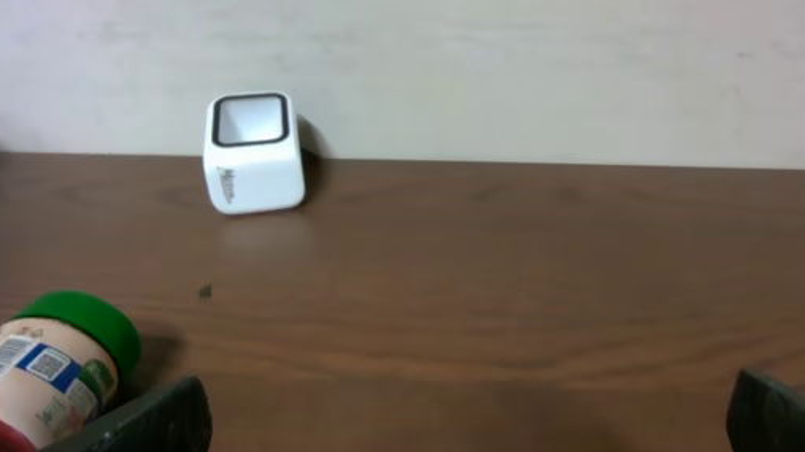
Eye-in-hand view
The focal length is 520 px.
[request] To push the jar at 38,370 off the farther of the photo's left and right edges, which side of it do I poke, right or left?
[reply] left
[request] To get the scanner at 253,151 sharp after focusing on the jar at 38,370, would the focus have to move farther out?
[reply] yes
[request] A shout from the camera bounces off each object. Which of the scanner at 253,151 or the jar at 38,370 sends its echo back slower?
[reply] the scanner
